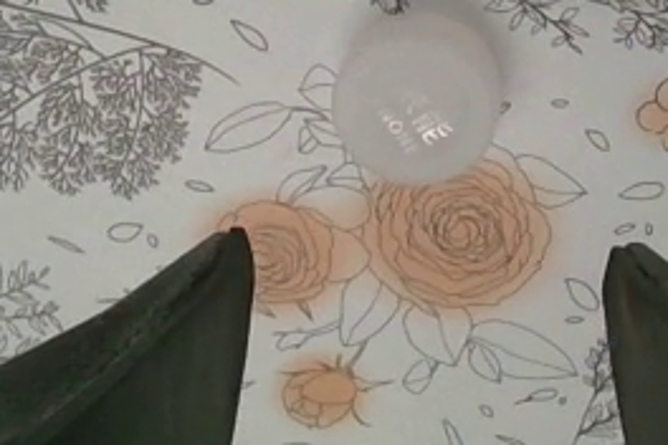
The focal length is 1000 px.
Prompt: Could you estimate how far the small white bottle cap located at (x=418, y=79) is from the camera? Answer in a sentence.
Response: Looking through the camera, the small white bottle cap located at (x=418, y=79) is about 19.2 centimetres away.

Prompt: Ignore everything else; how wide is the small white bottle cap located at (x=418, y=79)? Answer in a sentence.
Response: Edge to edge, the small white bottle cap located at (x=418, y=79) spans 3.2 centimetres.

